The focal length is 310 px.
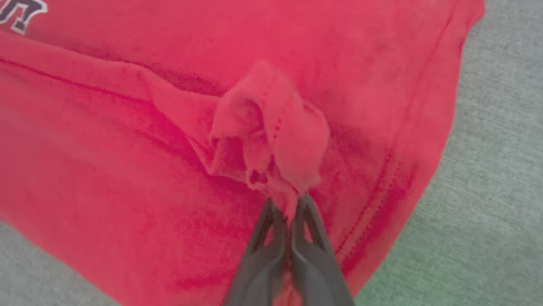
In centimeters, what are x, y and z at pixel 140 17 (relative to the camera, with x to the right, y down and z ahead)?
(-7.2, -7.4, 17.0)

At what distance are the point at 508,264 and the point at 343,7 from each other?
0.13 meters

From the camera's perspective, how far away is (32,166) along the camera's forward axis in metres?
0.16

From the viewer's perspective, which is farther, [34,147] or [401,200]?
[34,147]

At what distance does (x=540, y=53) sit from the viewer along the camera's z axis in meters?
0.14

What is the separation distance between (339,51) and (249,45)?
4.5 cm

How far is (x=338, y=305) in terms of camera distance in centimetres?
6.3

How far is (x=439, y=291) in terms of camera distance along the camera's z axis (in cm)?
12.3

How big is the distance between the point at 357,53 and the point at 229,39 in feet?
0.21

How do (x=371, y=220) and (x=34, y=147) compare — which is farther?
(x=34, y=147)

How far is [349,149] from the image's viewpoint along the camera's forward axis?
0.418 feet

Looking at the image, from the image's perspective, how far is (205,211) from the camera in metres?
0.14

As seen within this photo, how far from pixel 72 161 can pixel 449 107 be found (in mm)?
177

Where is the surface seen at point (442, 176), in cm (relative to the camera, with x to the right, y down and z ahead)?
(7.5, 1.0, 13.3)

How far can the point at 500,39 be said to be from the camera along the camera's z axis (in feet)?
0.49

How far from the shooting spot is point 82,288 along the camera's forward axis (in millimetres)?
153

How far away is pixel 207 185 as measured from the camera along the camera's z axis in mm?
136

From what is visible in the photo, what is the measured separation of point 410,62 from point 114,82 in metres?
0.14

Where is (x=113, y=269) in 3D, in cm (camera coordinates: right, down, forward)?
(-7.1, 5.3, 14.2)

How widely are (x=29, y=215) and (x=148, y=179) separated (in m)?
0.07

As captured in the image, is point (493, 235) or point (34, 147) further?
point (34, 147)
